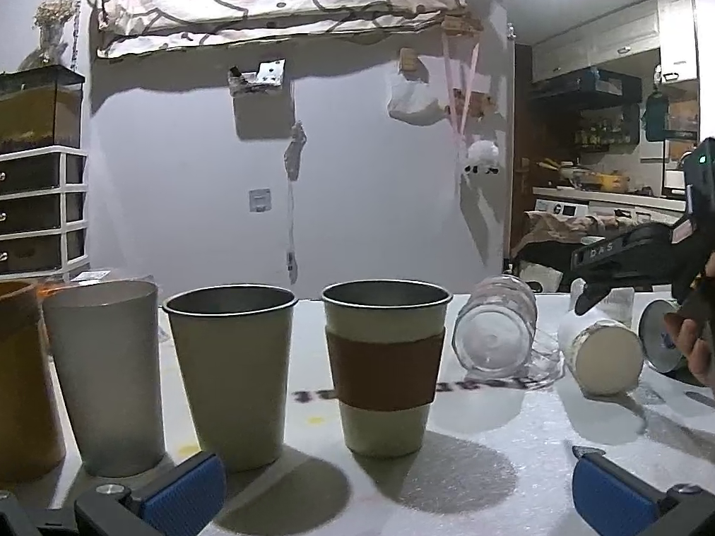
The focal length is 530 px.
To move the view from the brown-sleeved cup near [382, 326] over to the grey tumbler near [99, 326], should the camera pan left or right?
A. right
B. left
B.
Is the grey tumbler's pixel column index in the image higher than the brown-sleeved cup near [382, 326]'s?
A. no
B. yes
A.
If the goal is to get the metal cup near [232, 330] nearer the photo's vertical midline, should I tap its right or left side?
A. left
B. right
A.
